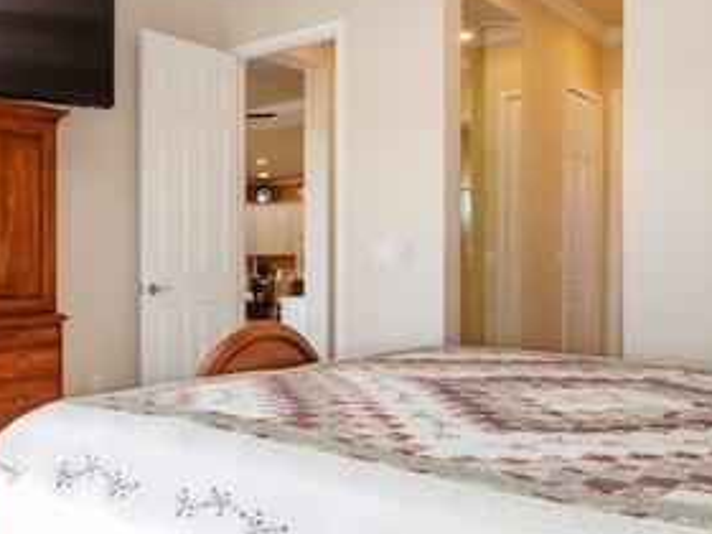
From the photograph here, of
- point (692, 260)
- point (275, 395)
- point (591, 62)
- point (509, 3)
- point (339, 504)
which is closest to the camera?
point (339, 504)

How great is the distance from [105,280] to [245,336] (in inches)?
83.5

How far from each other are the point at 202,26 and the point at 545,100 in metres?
2.46

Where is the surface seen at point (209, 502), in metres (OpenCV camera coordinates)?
(-0.23, 0.37, 1.12)

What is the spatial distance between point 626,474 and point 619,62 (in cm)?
580

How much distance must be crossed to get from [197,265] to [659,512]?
363 centimetres

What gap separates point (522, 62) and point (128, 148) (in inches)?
107

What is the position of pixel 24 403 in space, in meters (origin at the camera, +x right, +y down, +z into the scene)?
(-1.46, 0.60, 3.02)

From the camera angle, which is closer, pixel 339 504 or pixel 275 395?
pixel 339 504

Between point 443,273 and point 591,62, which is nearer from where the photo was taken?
point 443,273

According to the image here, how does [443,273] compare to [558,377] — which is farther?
[443,273]

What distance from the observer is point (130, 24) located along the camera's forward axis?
405cm

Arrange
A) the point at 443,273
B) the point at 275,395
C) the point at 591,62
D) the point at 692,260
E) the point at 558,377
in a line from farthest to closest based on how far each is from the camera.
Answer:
the point at 591,62 > the point at 443,273 > the point at 692,260 > the point at 558,377 > the point at 275,395

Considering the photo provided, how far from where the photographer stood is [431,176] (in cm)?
379

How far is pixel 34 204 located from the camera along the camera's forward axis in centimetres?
312

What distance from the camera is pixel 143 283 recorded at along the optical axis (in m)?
4.02

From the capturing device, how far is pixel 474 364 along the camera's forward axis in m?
2.26

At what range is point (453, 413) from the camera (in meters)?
1.51

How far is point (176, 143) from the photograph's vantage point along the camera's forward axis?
4158mm

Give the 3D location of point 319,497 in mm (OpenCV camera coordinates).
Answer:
(-57, 324, 1029)

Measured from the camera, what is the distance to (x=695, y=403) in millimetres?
1729

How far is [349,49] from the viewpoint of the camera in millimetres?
4059

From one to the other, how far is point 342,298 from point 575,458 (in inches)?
115
